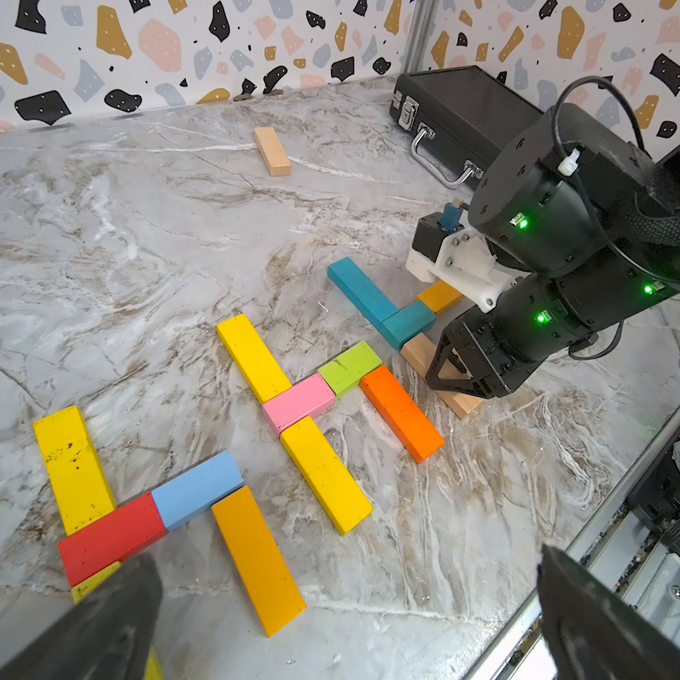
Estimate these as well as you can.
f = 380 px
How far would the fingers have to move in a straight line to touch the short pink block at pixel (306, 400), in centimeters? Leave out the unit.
24.4
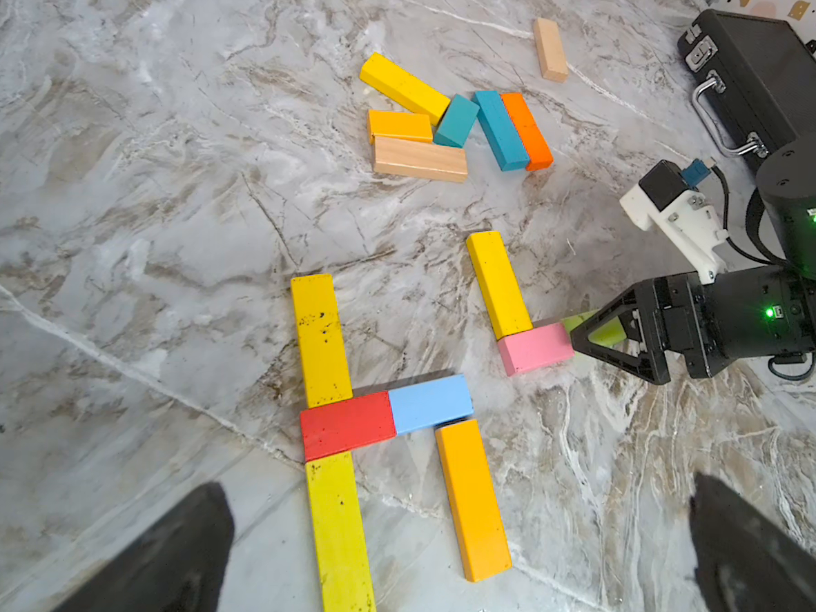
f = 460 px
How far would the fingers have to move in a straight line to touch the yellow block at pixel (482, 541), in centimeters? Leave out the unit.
25.0
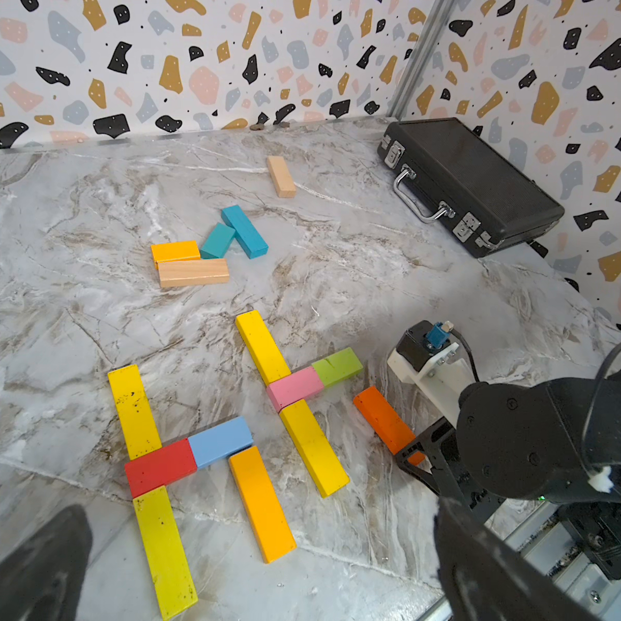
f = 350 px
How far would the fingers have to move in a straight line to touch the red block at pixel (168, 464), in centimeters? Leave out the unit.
25.3
